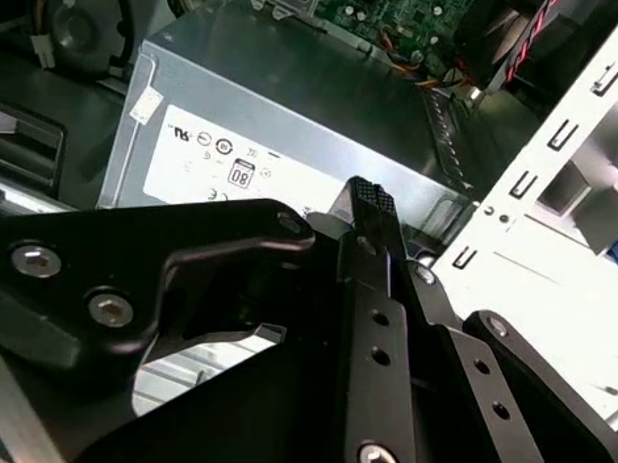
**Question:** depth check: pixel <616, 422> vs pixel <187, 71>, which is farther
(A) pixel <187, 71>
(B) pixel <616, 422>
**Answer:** B

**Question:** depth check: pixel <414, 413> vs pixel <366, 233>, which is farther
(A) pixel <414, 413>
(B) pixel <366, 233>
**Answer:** B

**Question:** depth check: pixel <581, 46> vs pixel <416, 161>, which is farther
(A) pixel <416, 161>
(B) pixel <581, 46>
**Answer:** A

